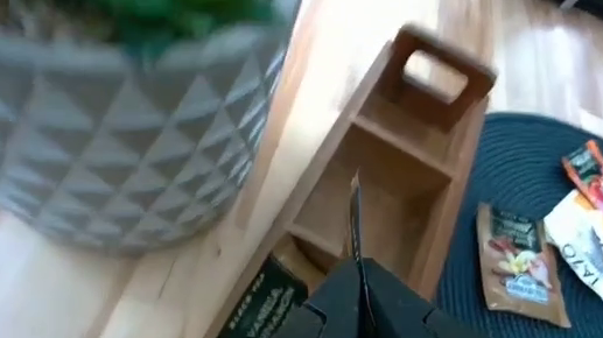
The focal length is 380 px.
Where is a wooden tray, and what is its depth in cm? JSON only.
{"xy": [432, 141], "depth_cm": 27.8}
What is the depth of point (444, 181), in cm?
21.4
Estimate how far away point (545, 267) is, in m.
0.261
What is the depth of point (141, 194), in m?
0.136
